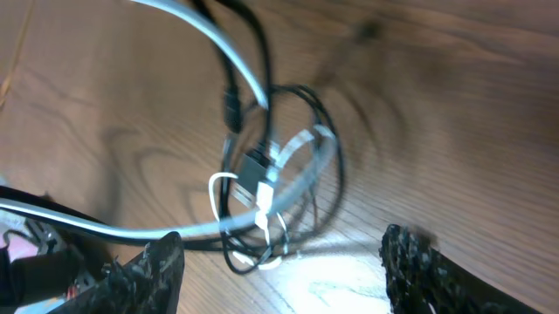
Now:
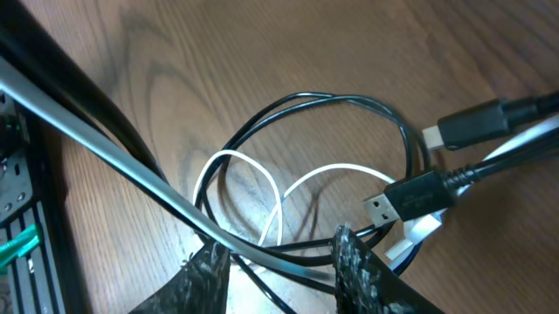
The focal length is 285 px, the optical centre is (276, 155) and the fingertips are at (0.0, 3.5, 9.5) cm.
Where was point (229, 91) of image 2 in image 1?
[189, 138]
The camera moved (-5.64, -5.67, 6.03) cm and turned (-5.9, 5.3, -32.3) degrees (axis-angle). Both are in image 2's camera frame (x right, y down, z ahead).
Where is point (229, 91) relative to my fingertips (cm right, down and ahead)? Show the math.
Match in image 1: (189, 138)
Lens distortion: small
Without the rotation = (189, 138) rotated by (5.9, -5.3, 32.3) degrees = (191, 55)
Shift in x = 191 - 229 = -38 px
Pixels from centre = 191 - 276 = -85 px
Depth = (focal length × move right - pixels from centre × move ahead) / shift = (285 × (-5.64) - (-85) × 6.03) / (-38) = (-1607.4 - (-512.55)) / (-38) = -1094.85 / (-38) = 28.8 cm
Right of the camera ≈ -4.9 cm
Down from the camera ≈ -6.6 cm
Offset = (right, down, depth) - fingertips = (-4.9, -6.6, 28.8) - (0.0, 3.5, 9.5) = (-4.9, -10.1, 19.3) cm
Would closing now pinch that exact spot? no
